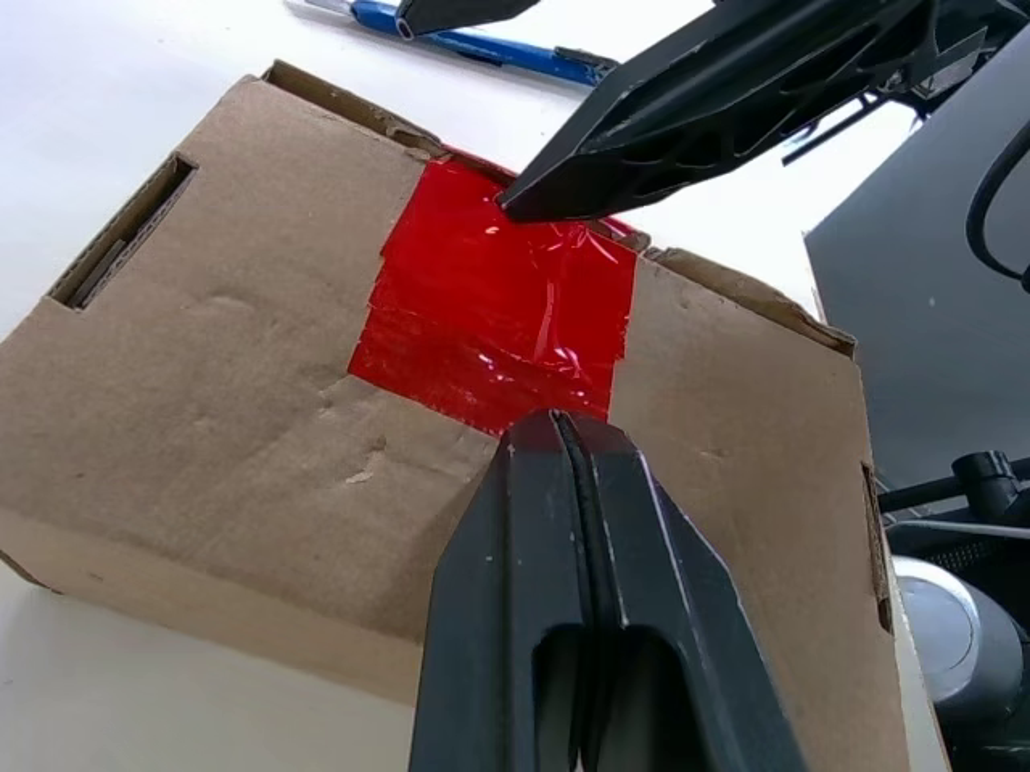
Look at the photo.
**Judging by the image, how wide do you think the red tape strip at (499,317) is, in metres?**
About 0.047 m, judging by the image.

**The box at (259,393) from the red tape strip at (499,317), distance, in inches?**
~1.7 in

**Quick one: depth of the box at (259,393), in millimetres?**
The depth is 93 mm.

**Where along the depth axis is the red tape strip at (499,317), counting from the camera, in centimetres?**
About 11.7 cm from the camera.

